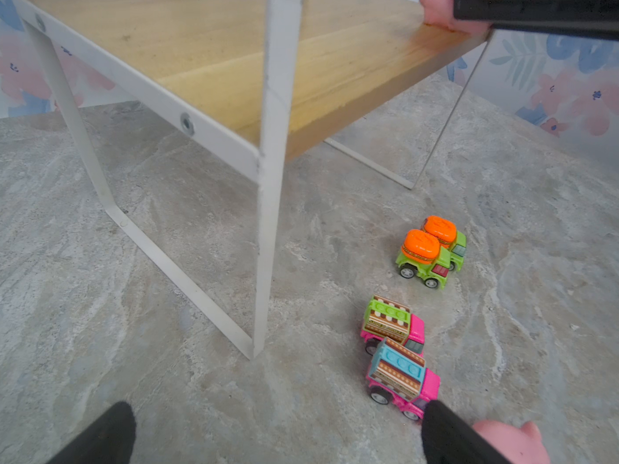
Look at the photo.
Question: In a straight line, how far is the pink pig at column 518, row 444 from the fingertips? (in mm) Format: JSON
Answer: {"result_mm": 179}

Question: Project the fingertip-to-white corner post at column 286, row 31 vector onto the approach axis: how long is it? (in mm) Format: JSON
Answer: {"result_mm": 25}

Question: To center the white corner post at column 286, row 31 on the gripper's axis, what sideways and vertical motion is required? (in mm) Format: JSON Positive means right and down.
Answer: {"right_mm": 3, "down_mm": -99}

